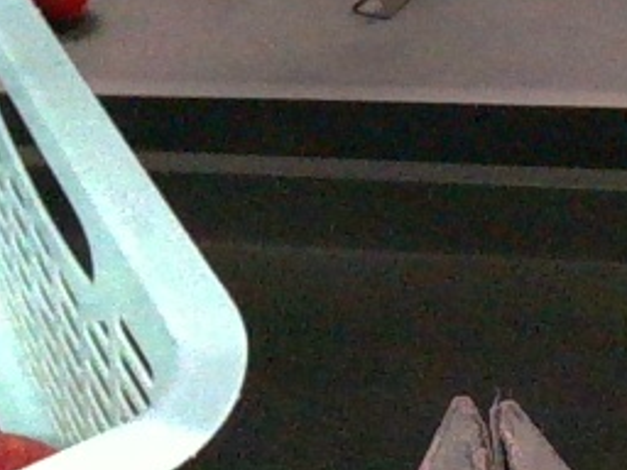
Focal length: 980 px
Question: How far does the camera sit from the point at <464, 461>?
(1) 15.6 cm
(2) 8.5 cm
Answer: (2)

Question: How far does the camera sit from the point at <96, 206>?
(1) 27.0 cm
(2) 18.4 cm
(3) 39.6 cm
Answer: (1)

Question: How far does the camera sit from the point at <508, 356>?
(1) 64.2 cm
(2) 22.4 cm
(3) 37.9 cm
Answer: (1)

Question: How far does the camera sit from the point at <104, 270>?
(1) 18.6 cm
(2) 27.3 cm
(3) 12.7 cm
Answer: (2)

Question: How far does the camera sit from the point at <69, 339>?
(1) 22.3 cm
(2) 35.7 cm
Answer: (2)

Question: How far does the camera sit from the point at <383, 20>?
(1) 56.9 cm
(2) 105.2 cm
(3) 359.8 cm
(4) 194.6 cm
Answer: (2)

